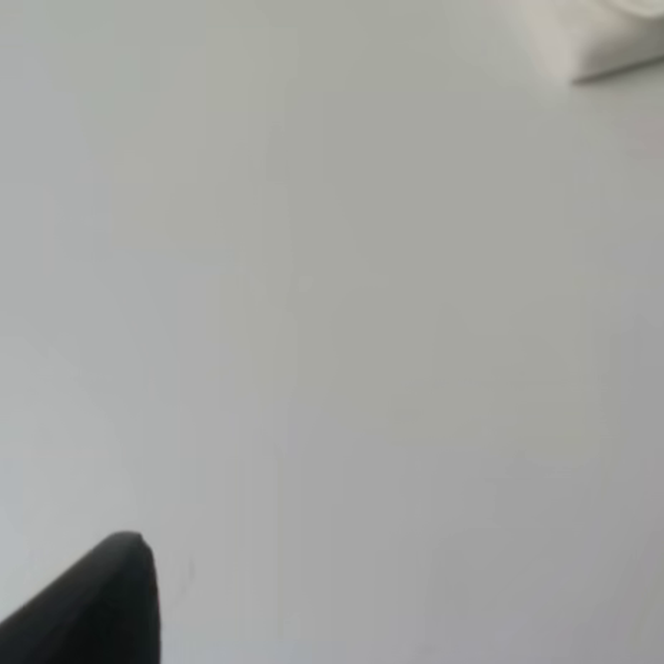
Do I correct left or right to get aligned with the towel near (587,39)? Right
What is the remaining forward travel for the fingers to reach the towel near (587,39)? About 33.1 cm
